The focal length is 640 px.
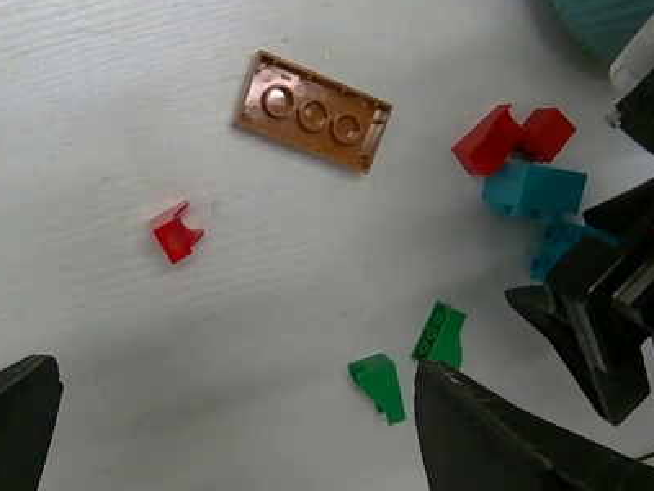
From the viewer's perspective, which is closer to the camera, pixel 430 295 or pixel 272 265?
pixel 272 265

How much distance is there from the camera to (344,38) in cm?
29.3

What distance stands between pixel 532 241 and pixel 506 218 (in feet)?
0.066

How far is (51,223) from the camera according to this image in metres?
0.268

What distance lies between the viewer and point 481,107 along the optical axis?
1.046 ft

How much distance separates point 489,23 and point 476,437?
249mm

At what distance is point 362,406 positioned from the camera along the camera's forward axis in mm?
327

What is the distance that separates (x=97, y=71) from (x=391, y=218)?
5.83 inches

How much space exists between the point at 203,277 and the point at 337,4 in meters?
0.134

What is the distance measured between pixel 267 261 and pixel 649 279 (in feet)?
0.514

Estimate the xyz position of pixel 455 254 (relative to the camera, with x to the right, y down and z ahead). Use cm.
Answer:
(6.3, 0.5, 32.8)

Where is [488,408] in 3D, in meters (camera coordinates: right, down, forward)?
(0.027, 0.028, 0.111)

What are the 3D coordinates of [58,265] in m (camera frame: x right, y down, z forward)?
(-0.118, 0.009, 0.271)

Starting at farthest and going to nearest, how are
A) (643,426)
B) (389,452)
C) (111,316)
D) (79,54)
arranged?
(643,426) > (389,452) > (111,316) > (79,54)

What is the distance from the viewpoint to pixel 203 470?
0.307m

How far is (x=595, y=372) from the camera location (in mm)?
241

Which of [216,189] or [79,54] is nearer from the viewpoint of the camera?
[79,54]

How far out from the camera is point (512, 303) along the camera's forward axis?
31.3 cm

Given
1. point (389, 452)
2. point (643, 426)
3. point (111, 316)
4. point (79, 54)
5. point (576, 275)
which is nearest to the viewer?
point (576, 275)

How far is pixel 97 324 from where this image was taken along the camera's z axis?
28.0 centimetres

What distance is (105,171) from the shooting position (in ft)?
0.890

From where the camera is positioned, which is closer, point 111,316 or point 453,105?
point 111,316

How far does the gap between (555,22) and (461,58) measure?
5.0cm
